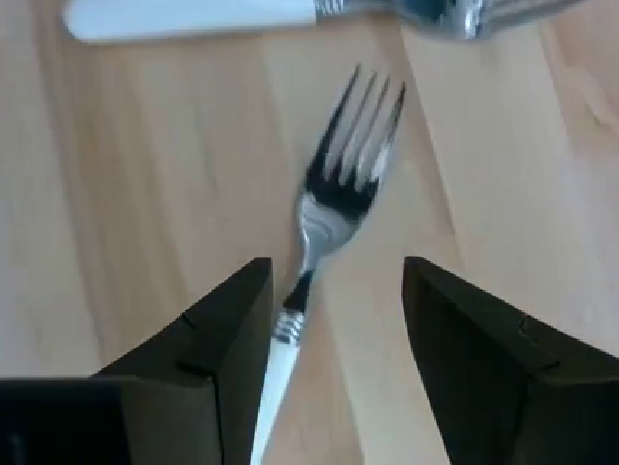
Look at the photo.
Prompt: Can you tell how far the white-handled metal fork at 328,213 is from the camera (mm)?
Response: 153 millimetres

